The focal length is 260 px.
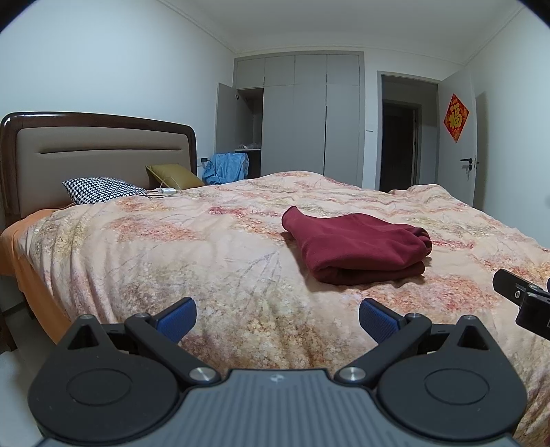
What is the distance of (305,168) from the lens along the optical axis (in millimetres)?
3144

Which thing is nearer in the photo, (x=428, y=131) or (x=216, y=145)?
(x=216, y=145)

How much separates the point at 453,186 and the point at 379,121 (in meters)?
1.20

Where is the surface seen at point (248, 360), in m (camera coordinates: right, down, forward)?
(-0.032, 0.133, 0.254)

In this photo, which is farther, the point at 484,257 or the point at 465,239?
the point at 465,239

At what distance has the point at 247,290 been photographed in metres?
0.33

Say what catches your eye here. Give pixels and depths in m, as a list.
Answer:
- grey wardrobe (302,117): 2.989 m
- red ornament (456,118): 2.081 m
- padded headboard (96,161): 1.265 m
- bed (206,247): 0.434 m

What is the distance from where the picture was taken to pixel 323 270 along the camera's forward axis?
1.089 ft

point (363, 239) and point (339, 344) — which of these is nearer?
point (339, 344)

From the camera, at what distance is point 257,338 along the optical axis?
10.65 inches

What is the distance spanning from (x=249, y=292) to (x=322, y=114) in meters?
3.11

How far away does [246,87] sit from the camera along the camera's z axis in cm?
309.2

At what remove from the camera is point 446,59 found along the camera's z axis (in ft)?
7.07

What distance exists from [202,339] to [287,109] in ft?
10.76

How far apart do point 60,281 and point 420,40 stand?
3.76 meters

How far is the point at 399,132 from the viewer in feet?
13.29

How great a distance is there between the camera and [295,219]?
490 mm

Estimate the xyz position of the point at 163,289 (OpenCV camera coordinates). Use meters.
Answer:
(-0.165, 0.074, 0.339)
